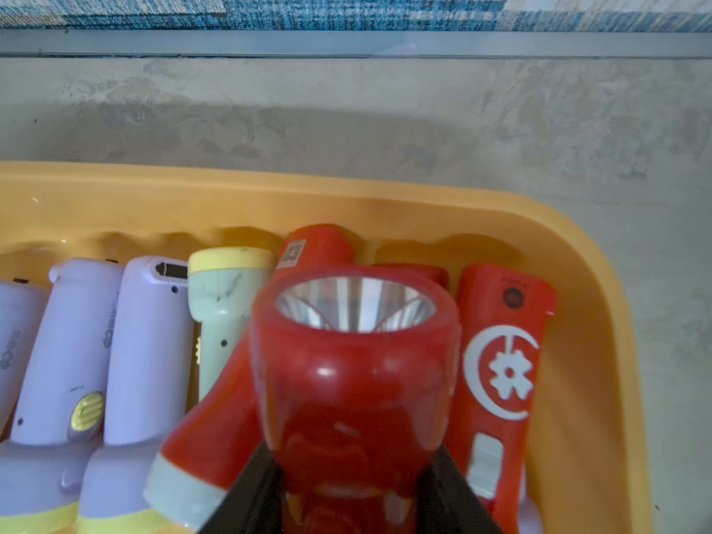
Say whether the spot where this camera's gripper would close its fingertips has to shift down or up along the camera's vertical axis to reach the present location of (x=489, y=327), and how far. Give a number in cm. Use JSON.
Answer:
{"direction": "up", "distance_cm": 2.7}

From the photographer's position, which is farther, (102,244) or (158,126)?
(158,126)

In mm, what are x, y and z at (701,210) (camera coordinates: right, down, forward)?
(223, -34, 197)

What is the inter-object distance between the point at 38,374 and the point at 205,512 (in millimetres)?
123

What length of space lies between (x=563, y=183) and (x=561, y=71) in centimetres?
7.7

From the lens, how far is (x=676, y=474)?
17.6 cm

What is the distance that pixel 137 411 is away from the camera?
141 mm

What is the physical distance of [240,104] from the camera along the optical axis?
0.209m

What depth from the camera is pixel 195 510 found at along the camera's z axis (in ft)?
0.314

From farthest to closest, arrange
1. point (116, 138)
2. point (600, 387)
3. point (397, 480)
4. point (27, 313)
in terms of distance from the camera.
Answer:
point (116, 138) > point (27, 313) > point (600, 387) > point (397, 480)

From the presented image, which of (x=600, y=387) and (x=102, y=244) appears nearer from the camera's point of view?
(x=600, y=387)

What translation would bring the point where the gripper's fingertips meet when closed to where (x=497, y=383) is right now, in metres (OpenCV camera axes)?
(0.055, -0.009, 0.020)

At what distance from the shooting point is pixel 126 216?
158mm

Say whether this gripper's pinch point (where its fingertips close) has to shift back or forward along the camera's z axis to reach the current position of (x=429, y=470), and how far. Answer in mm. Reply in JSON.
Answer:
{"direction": "back", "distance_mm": 23}

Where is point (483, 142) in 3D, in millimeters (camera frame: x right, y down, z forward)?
(86, -79, 204)

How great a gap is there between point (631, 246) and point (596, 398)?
12.1 cm

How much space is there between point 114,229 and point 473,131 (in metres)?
0.235

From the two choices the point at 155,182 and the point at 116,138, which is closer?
the point at 155,182

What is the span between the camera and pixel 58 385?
0.146 m

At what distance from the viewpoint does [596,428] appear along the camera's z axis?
12.5 centimetres

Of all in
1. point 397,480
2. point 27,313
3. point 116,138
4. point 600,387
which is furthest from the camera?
point 116,138

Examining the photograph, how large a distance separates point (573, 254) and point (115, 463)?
21.4cm

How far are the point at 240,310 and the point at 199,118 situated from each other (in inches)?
5.64

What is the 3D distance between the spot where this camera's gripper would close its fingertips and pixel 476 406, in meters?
0.050

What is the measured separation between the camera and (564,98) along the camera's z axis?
20.8cm

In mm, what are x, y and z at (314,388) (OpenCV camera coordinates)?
(-8, 22, 59)

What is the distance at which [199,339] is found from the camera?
0.154 metres
